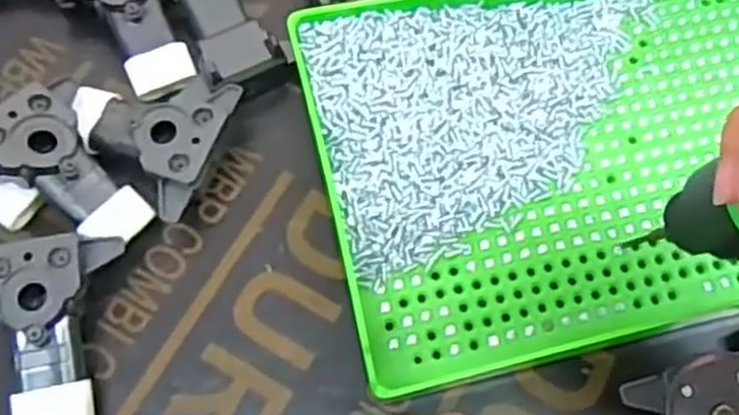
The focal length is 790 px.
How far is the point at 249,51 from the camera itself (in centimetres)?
31.6

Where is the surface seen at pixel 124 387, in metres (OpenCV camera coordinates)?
(-0.087, 0.064, 0.291)

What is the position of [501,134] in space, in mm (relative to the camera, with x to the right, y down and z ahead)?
(52, -28, 302)

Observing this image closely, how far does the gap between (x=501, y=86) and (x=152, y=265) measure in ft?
0.49

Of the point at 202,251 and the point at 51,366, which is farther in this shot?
the point at 202,251

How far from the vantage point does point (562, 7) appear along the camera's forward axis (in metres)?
0.32

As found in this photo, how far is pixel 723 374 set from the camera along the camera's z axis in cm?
26.7

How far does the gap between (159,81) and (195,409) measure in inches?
5.14

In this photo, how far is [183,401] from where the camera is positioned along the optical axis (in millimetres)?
287

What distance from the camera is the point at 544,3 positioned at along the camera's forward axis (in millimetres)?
322

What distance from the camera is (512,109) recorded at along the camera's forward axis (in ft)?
1.00

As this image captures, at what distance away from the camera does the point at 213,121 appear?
0.30 m

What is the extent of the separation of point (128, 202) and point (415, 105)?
0.11 metres

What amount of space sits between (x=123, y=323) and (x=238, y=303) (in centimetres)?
4.2

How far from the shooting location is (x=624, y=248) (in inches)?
11.66

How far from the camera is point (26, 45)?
1.139 ft

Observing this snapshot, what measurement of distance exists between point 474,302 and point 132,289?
128mm

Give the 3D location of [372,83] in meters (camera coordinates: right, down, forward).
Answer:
(0.001, -0.047, 0.296)

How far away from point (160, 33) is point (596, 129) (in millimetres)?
182
